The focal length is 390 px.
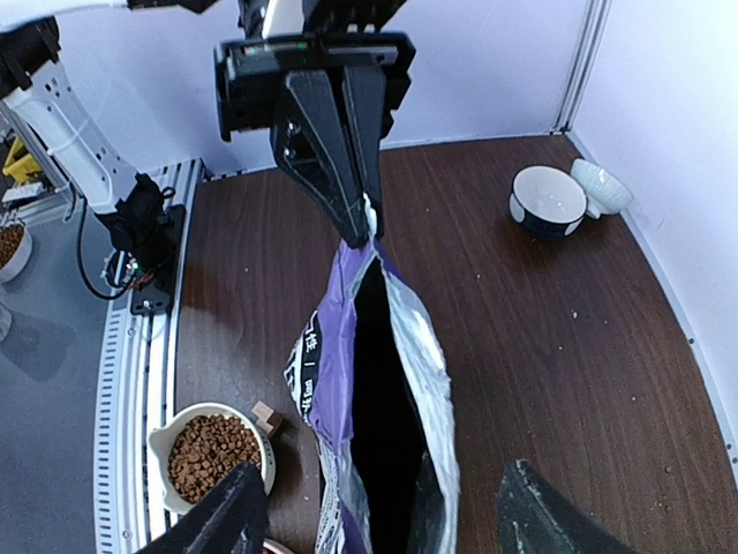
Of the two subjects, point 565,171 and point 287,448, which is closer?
point 287,448

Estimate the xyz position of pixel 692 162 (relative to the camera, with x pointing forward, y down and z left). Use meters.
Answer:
(0.415, -0.160, -0.454)

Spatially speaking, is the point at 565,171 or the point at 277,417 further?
the point at 565,171

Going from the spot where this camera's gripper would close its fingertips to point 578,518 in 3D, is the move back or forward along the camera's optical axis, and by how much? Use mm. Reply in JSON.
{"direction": "back", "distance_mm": 33}

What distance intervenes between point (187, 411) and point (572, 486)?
0.433 meters

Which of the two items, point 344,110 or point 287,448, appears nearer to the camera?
point 344,110

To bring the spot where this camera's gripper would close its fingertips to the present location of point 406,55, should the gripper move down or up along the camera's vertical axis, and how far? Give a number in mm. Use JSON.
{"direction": "up", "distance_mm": 167}

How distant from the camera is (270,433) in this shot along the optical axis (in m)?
0.399

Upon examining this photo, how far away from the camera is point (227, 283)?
516 millimetres

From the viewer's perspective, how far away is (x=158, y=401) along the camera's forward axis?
1.393 feet

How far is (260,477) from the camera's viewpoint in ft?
0.305

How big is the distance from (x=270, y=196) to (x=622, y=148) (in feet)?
1.983

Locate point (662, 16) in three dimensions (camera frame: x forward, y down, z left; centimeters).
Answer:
(37.8, -37.7, -42.2)

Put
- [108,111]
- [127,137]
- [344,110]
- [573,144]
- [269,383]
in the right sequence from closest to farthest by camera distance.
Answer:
[344,110], [269,383], [108,111], [127,137], [573,144]

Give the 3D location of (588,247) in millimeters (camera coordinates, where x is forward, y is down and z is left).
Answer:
(528, -40, -321)

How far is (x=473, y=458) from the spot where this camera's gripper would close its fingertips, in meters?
0.344

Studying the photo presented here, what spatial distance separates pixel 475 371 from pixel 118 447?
0.458 metres

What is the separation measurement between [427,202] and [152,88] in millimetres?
488

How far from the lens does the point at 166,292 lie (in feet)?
1.632

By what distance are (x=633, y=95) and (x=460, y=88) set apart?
0.998ft

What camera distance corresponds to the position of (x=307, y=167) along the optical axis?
19.0 cm

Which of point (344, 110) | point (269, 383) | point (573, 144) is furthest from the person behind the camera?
point (573, 144)

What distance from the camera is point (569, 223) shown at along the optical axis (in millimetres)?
475

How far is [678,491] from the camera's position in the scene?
0.333m

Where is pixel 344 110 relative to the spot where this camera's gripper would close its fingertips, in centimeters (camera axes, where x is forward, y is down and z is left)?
(7.4, -12.9, 1.5)

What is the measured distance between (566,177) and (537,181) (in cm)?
4.9

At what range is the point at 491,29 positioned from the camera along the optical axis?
1.750 feet
